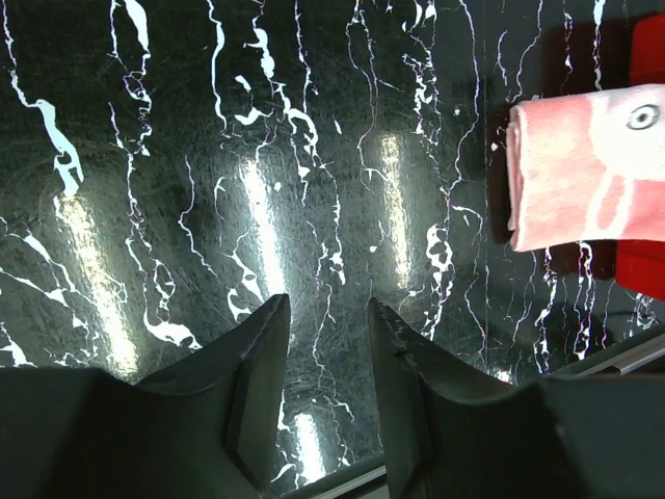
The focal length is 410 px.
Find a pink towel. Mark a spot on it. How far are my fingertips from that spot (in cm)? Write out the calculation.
Where the fingertips would meet: pixel (328, 306), depth ≈ 14.9 cm
Pink towel: pixel (585, 153), depth ≈ 32.7 cm
Forward = object depth − fingertip depth = 32.7 − 14.9 = 17.8 cm
Right of the fingertips ≈ 20.7 cm
Down from the fingertips ≈ -10.1 cm
Total distance = √(forward² + right² + down²) = √(17.8² + 20.7² + (-10.1)²) = 29.1 cm
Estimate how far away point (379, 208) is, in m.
0.311
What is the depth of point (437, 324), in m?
0.363
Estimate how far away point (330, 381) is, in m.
0.333
